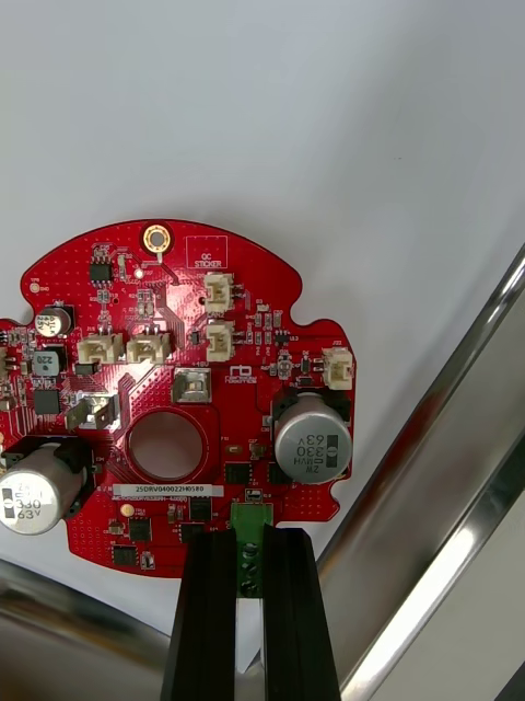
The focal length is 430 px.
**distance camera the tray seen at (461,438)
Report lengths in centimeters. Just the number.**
11.8

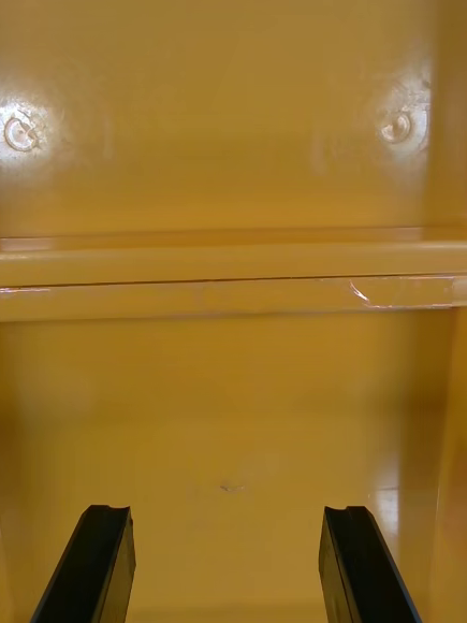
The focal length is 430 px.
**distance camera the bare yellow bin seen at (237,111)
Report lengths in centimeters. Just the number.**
23.2

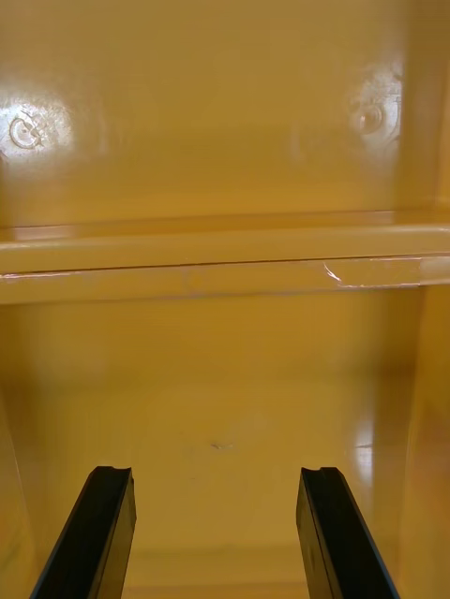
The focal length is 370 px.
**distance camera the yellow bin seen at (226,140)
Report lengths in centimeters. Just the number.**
22.4

